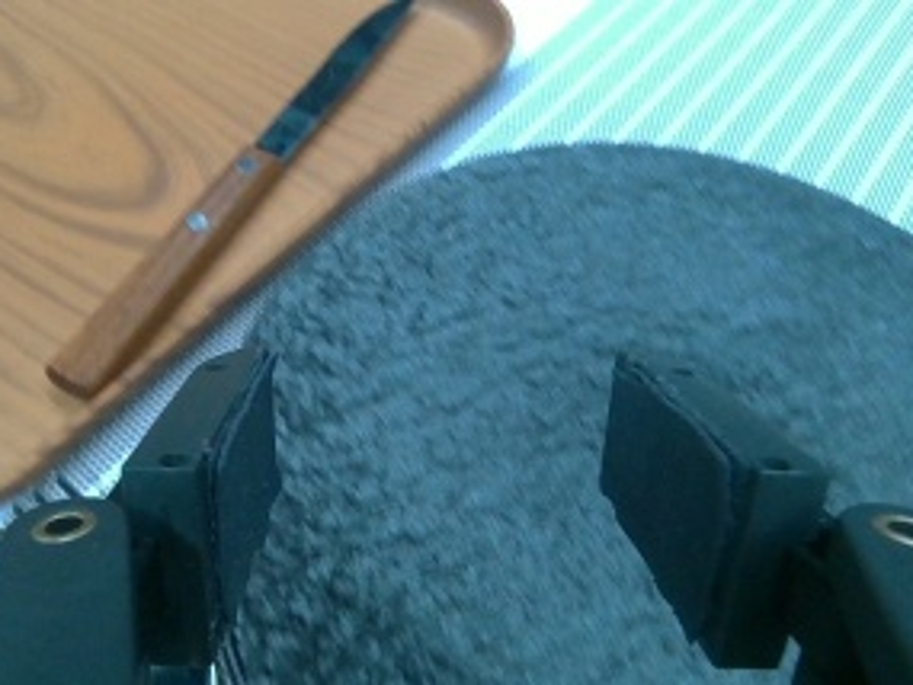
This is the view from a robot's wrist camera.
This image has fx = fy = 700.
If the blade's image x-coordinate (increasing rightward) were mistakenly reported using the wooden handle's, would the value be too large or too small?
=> Too small
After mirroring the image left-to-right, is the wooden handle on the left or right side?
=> Right
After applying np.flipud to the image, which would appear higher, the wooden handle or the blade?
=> The wooden handle
